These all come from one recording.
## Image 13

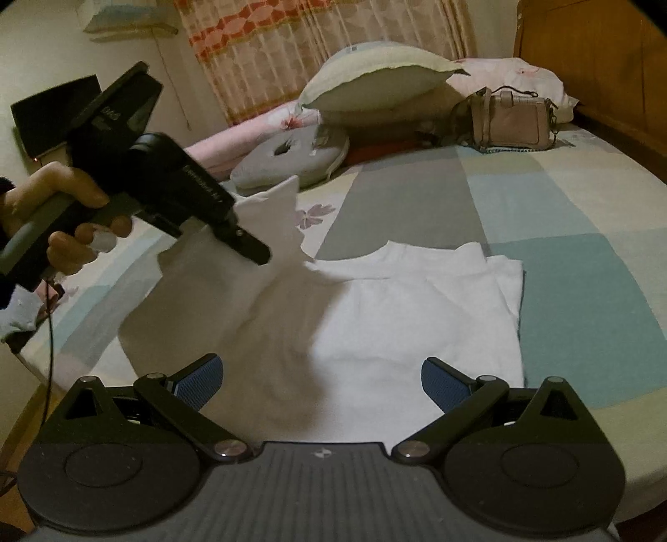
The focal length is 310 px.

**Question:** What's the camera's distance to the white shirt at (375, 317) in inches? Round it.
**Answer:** 11

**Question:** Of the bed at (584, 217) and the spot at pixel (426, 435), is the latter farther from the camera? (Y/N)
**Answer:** N.

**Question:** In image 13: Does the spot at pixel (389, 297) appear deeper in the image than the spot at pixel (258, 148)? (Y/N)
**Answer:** N.

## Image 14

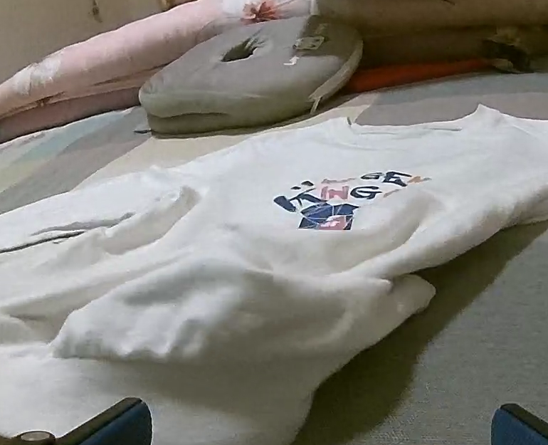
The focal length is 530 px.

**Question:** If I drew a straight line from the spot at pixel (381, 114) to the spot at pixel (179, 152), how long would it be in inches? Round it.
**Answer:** 10

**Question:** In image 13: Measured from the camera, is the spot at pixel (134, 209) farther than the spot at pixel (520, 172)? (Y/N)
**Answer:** N.

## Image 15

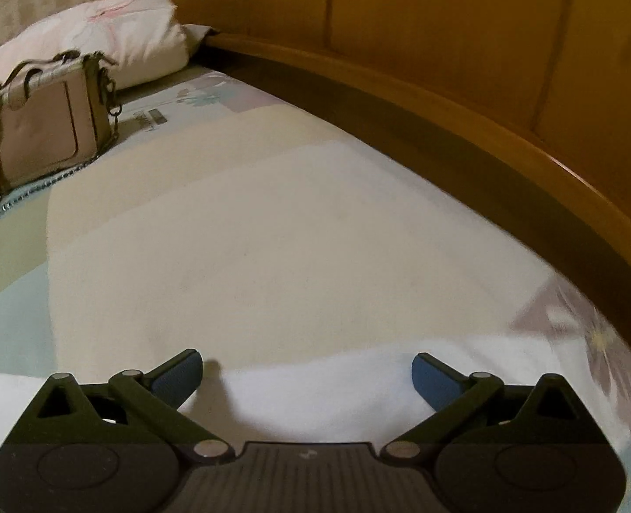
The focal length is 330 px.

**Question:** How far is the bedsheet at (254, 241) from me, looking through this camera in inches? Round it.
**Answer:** 8

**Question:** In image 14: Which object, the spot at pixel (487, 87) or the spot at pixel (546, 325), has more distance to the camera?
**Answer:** spot at pixel (487, 87)

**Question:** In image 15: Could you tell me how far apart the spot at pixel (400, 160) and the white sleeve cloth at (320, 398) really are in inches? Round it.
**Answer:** 9

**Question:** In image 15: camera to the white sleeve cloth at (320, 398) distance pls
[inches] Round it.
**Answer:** 5

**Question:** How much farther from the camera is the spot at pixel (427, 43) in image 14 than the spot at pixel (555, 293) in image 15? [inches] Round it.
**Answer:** 24

